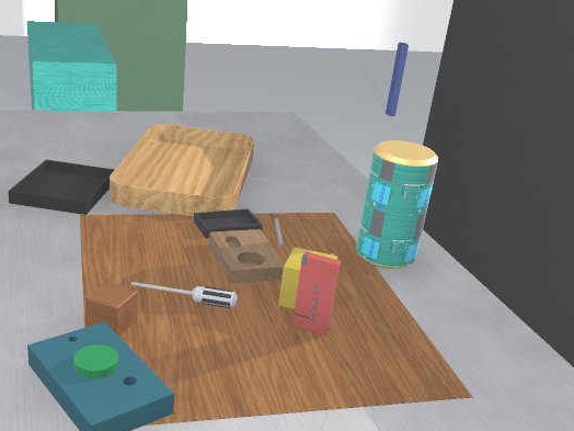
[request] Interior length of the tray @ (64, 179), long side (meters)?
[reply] 0.10
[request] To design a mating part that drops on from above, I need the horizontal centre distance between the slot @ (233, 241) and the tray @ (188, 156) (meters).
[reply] 0.22
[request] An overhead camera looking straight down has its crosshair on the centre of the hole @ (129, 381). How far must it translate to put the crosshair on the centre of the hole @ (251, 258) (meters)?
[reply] 0.23
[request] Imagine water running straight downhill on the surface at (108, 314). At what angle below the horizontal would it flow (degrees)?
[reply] 90
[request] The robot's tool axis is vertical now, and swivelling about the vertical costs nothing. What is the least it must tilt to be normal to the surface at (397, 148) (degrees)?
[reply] 0
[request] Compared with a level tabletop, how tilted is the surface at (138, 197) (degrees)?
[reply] 90
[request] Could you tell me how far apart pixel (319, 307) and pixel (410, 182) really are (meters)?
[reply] 0.17
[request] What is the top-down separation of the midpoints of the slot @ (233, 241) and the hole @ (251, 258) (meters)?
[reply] 0.04
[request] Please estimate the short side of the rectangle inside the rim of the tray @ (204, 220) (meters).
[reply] 0.04
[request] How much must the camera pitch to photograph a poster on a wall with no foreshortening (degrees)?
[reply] 24
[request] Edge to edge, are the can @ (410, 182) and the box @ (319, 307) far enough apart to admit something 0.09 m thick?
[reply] yep
